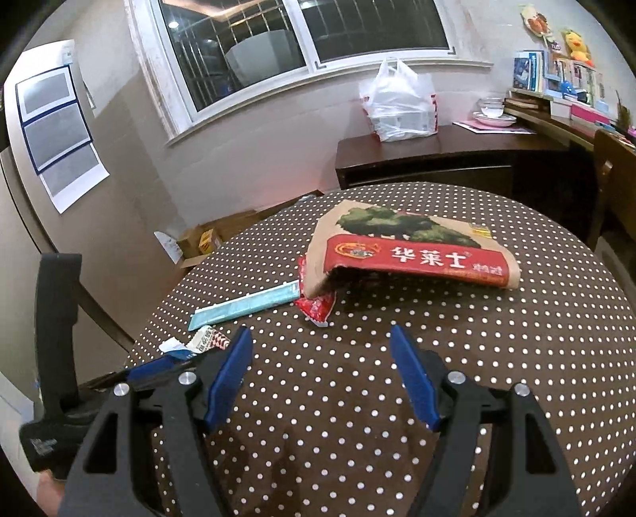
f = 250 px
Is the point at (x=313, y=332) less than 0.35 meters out from the lens?
(1) No (2) Yes
Answer: 2
How far off is the point at (x=202, y=318) from whoever took this picture?
(1) 0.48 meters (2) 0.70 meters (3) 0.33 meters (4) 0.23 meters
Answer: 4
Tell me: the point at (x=301, y=123) or the point at (x=508, y=301), which is nearer the camera?
(1) the point at (x=508, y=301) (2) the point at (x=301, y=123)
Answer: 1
